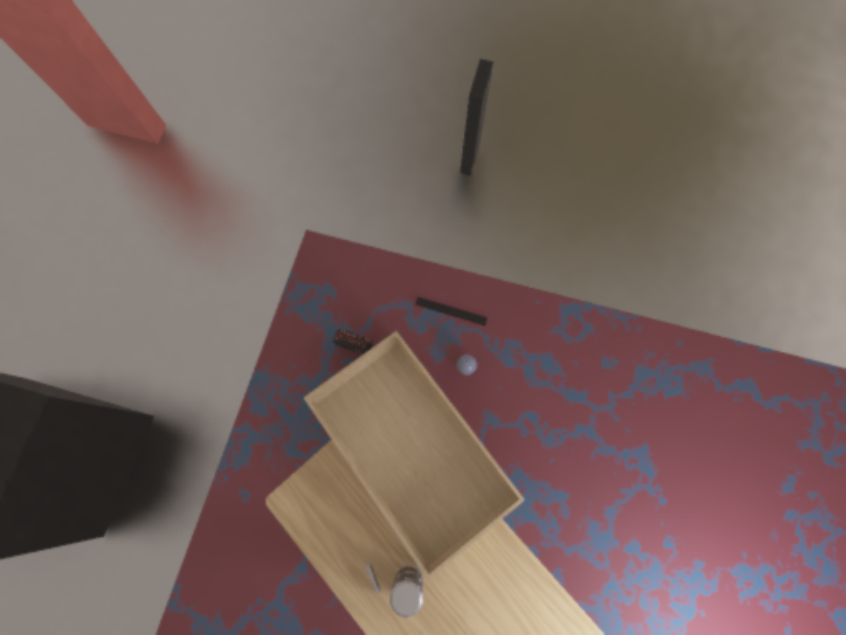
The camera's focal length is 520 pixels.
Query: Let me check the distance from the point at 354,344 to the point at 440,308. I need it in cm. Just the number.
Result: 19.9
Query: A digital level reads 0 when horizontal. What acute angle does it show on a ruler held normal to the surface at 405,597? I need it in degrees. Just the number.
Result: 90
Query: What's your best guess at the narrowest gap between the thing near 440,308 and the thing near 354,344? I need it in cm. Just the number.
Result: 12.3
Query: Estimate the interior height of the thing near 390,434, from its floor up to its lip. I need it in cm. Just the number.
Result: 7.7
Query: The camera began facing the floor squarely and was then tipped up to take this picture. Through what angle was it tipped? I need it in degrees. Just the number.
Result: 16
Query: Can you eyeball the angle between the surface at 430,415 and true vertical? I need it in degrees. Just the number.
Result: 90
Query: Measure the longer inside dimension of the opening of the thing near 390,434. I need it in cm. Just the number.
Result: 37.4
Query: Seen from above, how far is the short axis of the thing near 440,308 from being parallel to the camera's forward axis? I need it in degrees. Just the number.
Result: 18
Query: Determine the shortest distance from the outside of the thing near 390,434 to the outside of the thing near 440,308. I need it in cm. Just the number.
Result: 8.7
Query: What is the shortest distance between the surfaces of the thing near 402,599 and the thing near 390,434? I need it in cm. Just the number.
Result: 1.3
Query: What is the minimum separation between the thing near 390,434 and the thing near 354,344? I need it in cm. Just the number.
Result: 1.0
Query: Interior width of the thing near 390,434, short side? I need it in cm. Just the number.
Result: 20.2
